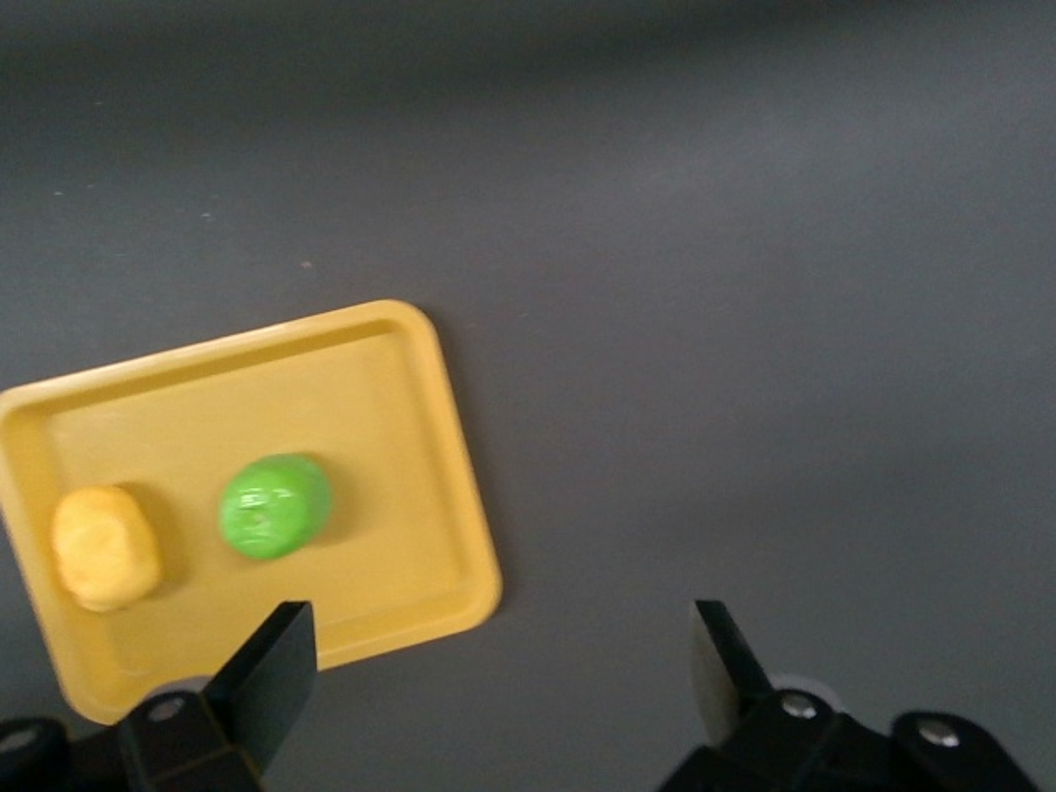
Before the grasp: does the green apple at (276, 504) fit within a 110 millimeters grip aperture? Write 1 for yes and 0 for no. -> 1
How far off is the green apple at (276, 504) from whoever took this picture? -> About 44 centimeters from the camera.
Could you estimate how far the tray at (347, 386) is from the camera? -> The camera is 50 centimeters from the tray at (347, 386).
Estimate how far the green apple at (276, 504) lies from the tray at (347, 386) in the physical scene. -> roughly 11 centimeters
